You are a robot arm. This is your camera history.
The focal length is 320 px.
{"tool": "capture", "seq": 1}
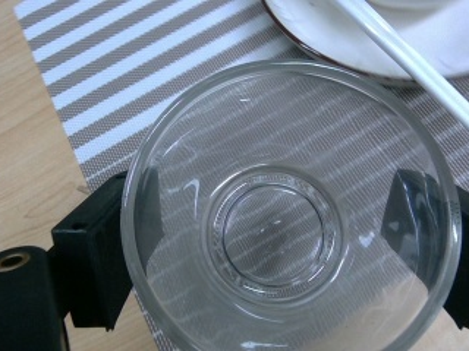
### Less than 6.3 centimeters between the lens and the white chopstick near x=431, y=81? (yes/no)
No.

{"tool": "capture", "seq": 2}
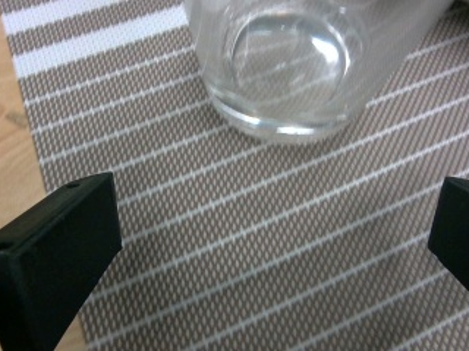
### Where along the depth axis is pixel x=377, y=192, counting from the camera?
Around 11.1 centimeters.

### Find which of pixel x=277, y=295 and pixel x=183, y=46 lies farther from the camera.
Pixel x=183, y=46.

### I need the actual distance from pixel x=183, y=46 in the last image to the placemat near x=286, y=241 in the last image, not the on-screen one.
Around 8.9 centimeters.

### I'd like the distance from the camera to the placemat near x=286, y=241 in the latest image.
Around 10.6 centimeters.

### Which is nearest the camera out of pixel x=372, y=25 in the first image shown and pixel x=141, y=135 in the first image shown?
Pixel x=372, y=25 in the first image shown.

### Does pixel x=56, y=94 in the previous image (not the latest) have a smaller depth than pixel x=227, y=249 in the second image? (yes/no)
No.

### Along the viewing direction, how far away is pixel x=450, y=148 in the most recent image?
Around 11.6 centimeters.

